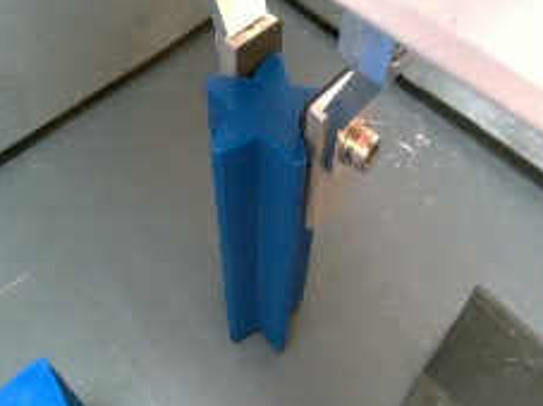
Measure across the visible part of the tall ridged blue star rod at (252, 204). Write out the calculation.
Physical span ~ 3.1 cm
Endpoints: (218, 207), (301, 201)
Span in the image = sqrt((301 - 218)**2 + (207 - 201)**2) = 83 px
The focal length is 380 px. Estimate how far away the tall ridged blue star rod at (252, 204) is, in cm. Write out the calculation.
Depth = focal length * physical span / span in the image = 380 * 3.1 / 83 = 14.2 cm
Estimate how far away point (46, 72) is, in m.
0.248
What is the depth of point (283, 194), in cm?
13.0
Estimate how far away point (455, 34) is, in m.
0.062
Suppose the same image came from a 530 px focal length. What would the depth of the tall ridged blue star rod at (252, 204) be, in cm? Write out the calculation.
Depth = focal length * physical span / span in the image = 530 * 3.1 / 83 = 19.8 cm
